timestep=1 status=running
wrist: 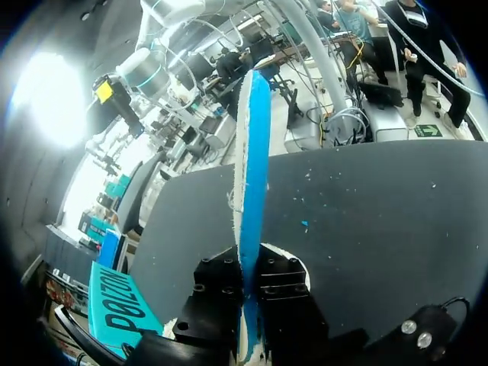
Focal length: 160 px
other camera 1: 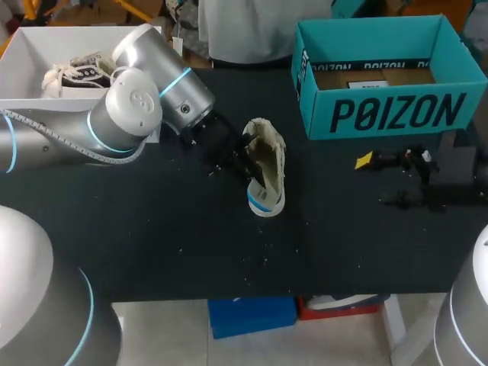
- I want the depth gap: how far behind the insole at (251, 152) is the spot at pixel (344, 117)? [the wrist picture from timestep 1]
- 0.686 metres
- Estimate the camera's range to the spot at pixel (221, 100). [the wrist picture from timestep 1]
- 1.877 metres
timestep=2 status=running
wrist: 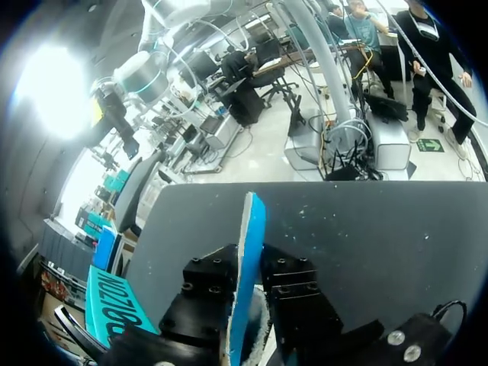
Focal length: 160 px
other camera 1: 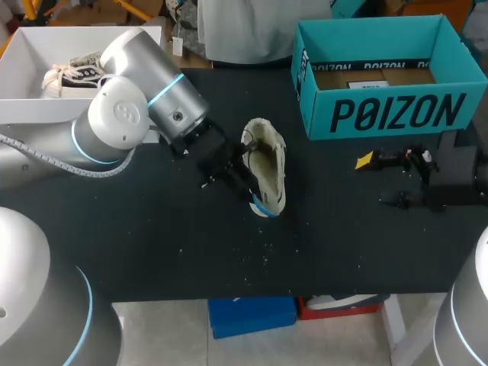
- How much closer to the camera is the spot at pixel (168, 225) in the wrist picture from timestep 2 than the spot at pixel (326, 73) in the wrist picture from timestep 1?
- 0.227 metres
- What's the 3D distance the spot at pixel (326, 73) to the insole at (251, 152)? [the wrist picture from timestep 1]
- 0.898 metres
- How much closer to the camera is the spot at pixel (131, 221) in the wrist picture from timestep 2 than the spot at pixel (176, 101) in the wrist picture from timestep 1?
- 0.770 metres
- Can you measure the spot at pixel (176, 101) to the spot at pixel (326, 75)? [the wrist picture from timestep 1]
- 1.767 metres
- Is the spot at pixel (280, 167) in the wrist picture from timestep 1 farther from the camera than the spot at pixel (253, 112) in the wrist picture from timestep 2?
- no
